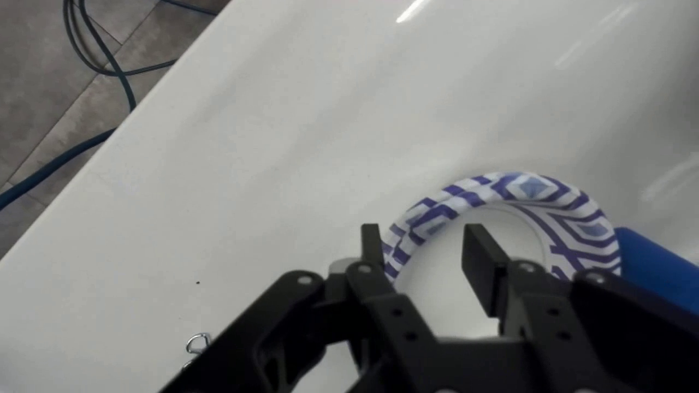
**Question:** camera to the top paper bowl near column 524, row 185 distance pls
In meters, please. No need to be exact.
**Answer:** Roughly 0.19 m.

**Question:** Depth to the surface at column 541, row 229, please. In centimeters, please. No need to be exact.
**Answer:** Roughly 24 cm.

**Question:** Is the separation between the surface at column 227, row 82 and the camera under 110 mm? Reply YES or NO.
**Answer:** NO.

